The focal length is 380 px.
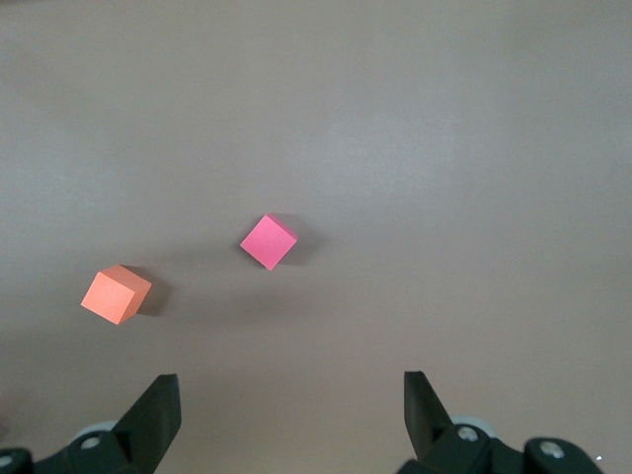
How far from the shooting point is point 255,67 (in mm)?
587

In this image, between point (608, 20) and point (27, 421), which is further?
point (27, 421)

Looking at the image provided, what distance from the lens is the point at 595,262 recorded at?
2.036 feet

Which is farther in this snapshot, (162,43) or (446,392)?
(446,392)

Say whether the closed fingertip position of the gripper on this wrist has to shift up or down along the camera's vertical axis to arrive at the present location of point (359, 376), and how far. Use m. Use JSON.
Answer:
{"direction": "down", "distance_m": 0.175}

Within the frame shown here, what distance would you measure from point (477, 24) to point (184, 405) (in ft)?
2.553

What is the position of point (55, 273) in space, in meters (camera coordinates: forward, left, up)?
(0.623, 0.432, -0.057)

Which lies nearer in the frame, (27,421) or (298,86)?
(298,86)

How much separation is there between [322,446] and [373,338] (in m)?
0.216

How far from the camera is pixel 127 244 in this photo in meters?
0.619

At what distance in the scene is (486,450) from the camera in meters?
0.098

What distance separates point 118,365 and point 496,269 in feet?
2.137

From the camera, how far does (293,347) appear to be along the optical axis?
2.102 feet

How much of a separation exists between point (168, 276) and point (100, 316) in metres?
0.136

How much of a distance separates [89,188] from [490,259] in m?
0.658

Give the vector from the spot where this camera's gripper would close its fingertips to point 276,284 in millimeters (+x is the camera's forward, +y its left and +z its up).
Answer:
(465, 59, -16)

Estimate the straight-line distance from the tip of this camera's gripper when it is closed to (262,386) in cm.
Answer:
52.9

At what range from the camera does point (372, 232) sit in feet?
2.032

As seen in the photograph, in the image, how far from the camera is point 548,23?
575mm

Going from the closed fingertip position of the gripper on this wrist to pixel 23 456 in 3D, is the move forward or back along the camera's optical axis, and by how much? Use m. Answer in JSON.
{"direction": "back", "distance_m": 0.067}

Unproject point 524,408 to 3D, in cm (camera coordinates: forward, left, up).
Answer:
(65.2, -35.6, -29.3)

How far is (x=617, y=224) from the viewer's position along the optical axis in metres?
0.613

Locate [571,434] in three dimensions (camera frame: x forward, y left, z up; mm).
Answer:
(659, -440, -342)

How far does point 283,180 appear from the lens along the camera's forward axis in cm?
61.0

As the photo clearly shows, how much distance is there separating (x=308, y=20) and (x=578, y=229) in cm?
54.1
